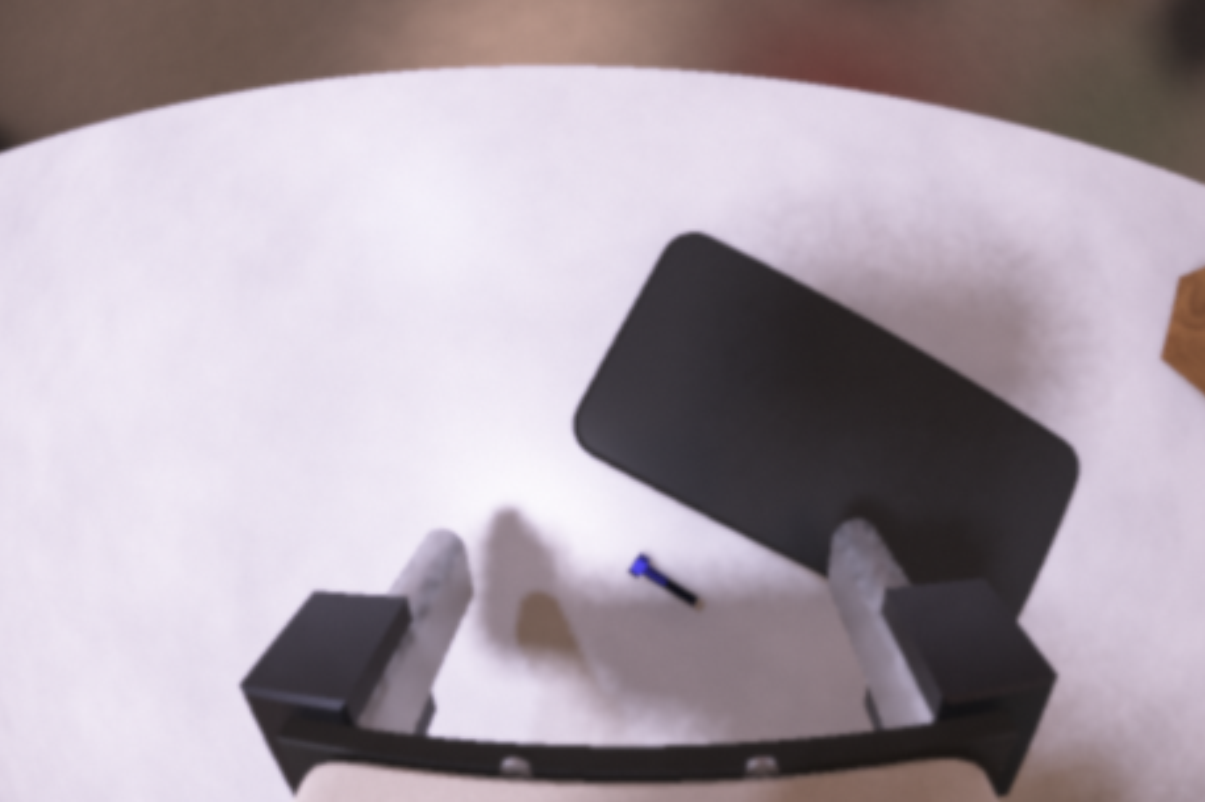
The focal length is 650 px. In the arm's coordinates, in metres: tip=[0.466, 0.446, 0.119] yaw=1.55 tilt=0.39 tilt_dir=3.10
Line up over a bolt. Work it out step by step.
Bolt: pixel (661, 579)
Going straight down, the gripper lands at: (650, 548)
Gap right in the picture ≈ 0.003 m
Gap up in the picture ≈ -0.009 m
Picture right, in the arm's axes = (cos(yaw), sin(yaw)) = (cos(1.55), sin(1.55)) = (0.021, 1.000)
Picture up, in the arm's axes = (-sin(yaw), cos(yaw)) = (-1.000, 0.021)
Move = gap right × picture right + gap up × picture up = 0.003 × (0.021, 1.000) + (-0.009) × (-1.000, 0.021) = (0.009, 0.003) m
Goal = tip + move = (0.466, 0.446) + (0.009, 0.003) = (0.475, 0.449) m
Distance to move = √(0.009² + 0.003²) = 0.009 m
Already lined up (within 0.02 m)? 0.009 < 0.02, so yes
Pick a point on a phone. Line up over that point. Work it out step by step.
Phone: pixel (819, 427)
Going straight down, the gripper lands at: (650, 548)
Gap right in the picture ≈ 0.049 m
Gap up in the picture ≈ 0.034 m
Picture right, in the arm's axes = (cos(yaw), sin(yaw)) = (cos(1.55), sin(1.55)) = (0.021, 1.000)
Picture up, in the arm's axes = (-sin(yaw), cos(yaw)) = (-1.000, 0.021)
Move = gap right × picture right + gap up × picture up = 0.049 × (0.021, 1.000) + 0.034 × (-1.000, 0.021) = (-0.033, 0.050) m
Goal = tip + move = (0.466, 0.446) + (-0.033, 0.050) = (0.433, 0.496) m
Distance to move = √((-0.033)² + 0.050²) = 0.060 m
Already lined up (within 0.02 m)? 0.060 ≥ 0.02, so no
